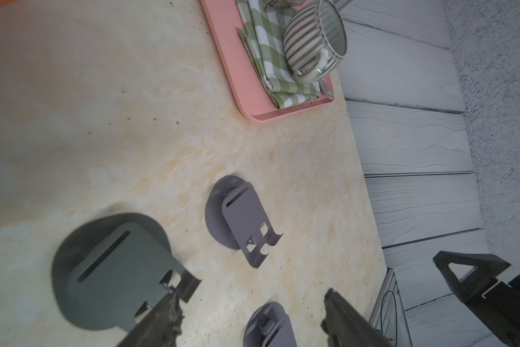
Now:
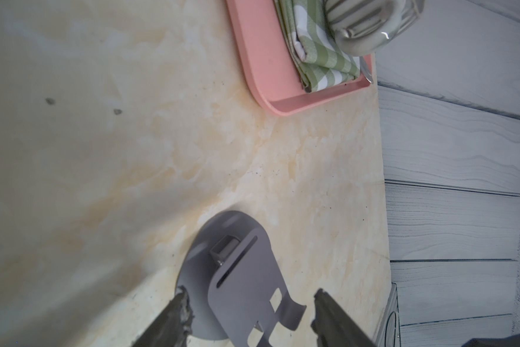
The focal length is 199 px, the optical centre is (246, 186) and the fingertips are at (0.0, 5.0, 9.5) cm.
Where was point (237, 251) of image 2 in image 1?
[236, 191]
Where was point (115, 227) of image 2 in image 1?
[178, 173]
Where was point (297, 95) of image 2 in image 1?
[271, 111]
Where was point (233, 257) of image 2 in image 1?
[234, 194]
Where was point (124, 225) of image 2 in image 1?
[181, 173]
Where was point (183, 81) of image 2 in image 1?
[204, 108]
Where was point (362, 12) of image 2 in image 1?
[306, 59]
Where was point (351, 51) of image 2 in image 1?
[303, 82]
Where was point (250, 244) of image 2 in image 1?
[243, 190]
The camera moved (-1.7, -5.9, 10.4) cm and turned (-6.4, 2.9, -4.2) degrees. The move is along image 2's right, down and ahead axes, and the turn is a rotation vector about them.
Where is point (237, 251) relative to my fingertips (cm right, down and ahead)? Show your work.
In image 1: (236, 191)
Lens distortion: small
Corrected for the turn = (236, 191) rotated by (6.4, -2.9, 4.2) degrees = (226, 168)
Shift in y = 168 - 251 = -83 px
Pixels from centre = 168 - 186 = -18 px
Depth = (focal length · move down - pixels from centre · move ahead) / shift = (199 · (-5.9) - (-18) · 10.4) / (-83) = (-1174.1 - (-187.2)) / (-83) = -986.9 / (-83) = 11.9 cm
Right of the camera ≈ -0.6 cm
Down from the camera ≈ 3.6 cm
Offset = (right, down, depth) - fingertips = (-0.6, 3.6, 11.9) - (0.0, 5.0, 9.5) = (-0.6, -1.4, 2.4) cm
Is that point where the fingertips would close? no
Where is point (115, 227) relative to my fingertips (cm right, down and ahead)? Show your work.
In image 1: (178, 173)
Lens distortion: small
Corrected for the turn = (178, 173) rotated by (6.4, -2.9, 4.2) degrees = (167, 144)
Shift in y = 144 - 227 = -83 px
Pixels from centre = 144 - 186 = -42 px
Depth = (focal length · move down - pixels from centre · move ahead) / shift = (199 · (-5.9) - (-42) · 10.4) / (-83) = (-1174.1 - (-436.8)) / (-83) = -737.3 / (-83) = 8.9 cm
Right of the camera = (x - centre x) · depth / focal length = (115 - 246) · 8.9 / 199 = -5.9 cm
Down from the camera = (y - centre y) · depth / focal length = (227 - 186) · 8.9 / 199 = 1.8 cm
Offset = (right, down, depth) - fingertips = (-5.9, 1.8, 8.9) - (0.0, 5.0, 9.5) = (-5.9, -3.2, -0.6) cm
Is that point where the fingertips would close? no
